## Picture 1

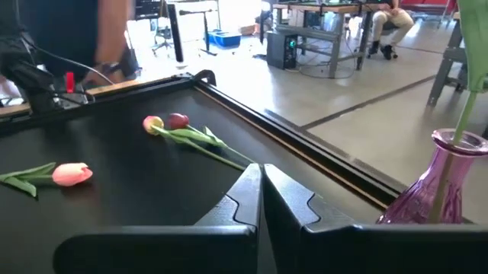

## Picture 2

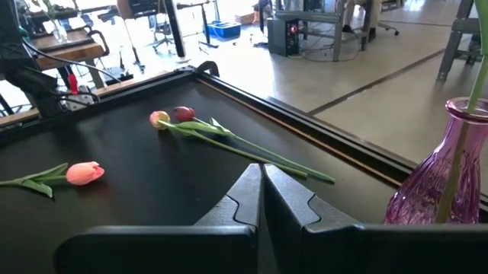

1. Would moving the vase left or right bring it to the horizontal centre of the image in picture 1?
left
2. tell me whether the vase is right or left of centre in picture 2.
right
